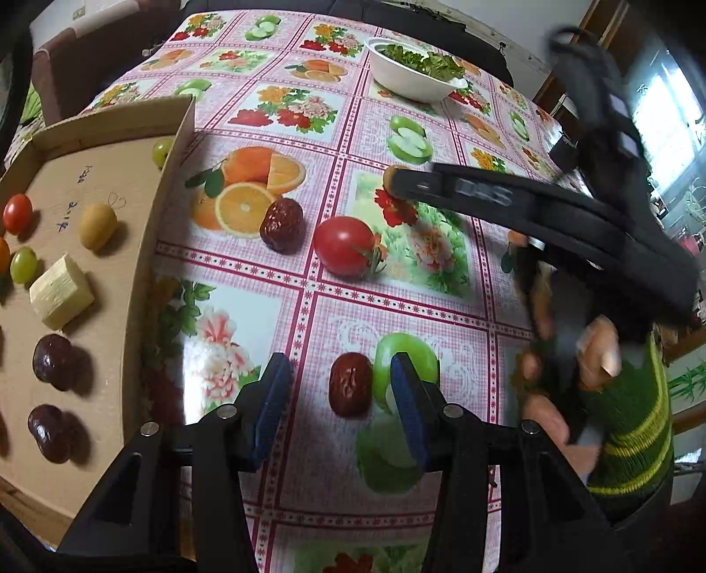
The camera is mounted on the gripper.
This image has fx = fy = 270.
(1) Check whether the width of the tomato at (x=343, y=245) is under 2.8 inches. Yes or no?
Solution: Yes
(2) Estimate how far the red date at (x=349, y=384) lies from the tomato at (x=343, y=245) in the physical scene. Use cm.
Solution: 6.6 centimeters
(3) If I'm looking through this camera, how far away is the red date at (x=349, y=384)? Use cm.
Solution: 11.5 centimeters
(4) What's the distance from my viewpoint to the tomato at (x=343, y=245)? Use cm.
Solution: 13.3 centimeters
